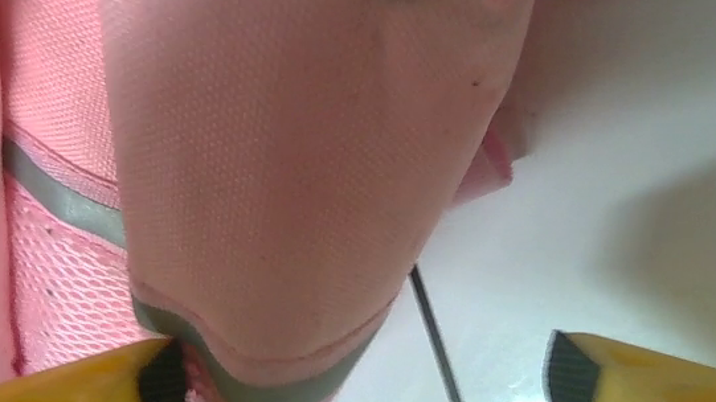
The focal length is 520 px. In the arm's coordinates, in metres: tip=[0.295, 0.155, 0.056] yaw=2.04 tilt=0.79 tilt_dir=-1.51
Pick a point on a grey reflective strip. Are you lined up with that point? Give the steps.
Grey reflective strip: pixel (269, 394)
Where the gripper would land if lowered vertically: (365, 363)
Gap right in the image ≈ -0.009 m
Gap up in the image ≈ -0.004 m
Image right, in the arm's axes = (cos(yaw), sin(yaw)) = (cos(2.04), sin(2.04)) = (-0.452, 0.892)
Image up, in the arm's axes = (-sin(yaw), cos(yaw)) = (-0.892, -0.452)
Move = gap right × image right + gap up × image up = -0.009 × (-0.452, 0.892) + (-0.004) × (-0.892, -0.452) = (0.008, -0.006) m
Goal = tip + move = (0.295, 0.155) + (0.008, -0.006) = (0.303, 0.149) m
Length of the move = √(0.008² + (-0.006)²) = 0.010 m
Lined up (within 0.02 m)? 0.010 < 0.02, so yes
